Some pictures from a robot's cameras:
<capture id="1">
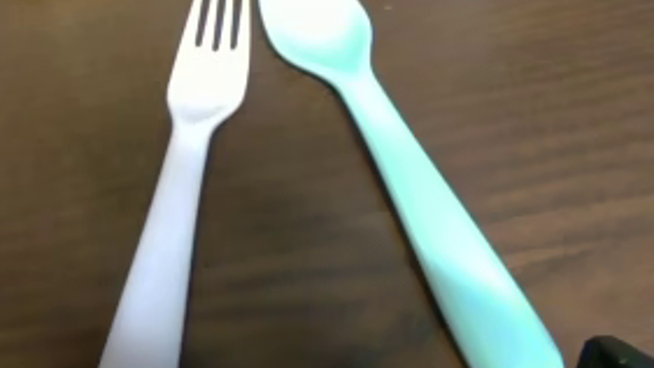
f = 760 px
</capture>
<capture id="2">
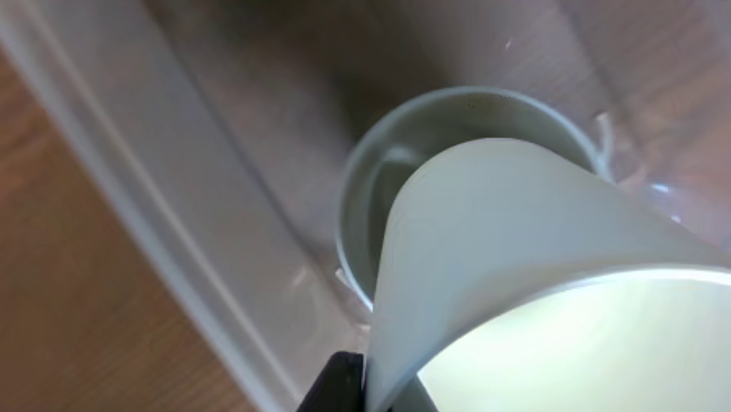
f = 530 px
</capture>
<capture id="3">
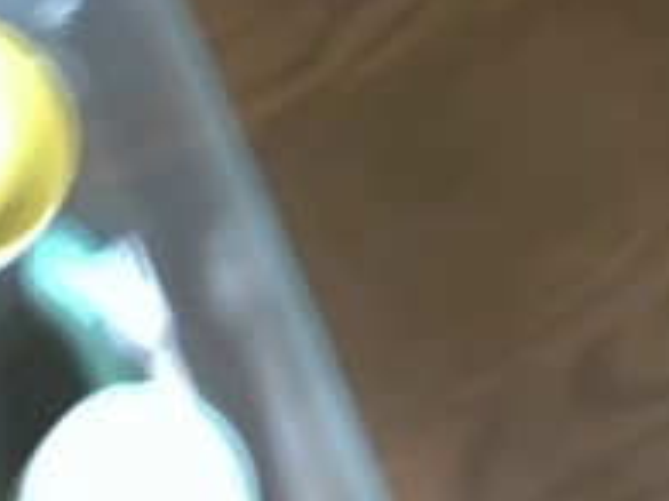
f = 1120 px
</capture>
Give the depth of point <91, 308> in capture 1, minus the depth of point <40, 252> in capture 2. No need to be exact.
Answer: -2 inches
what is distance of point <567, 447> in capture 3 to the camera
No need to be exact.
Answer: 23 inches
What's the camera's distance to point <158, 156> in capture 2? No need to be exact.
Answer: 10 inches
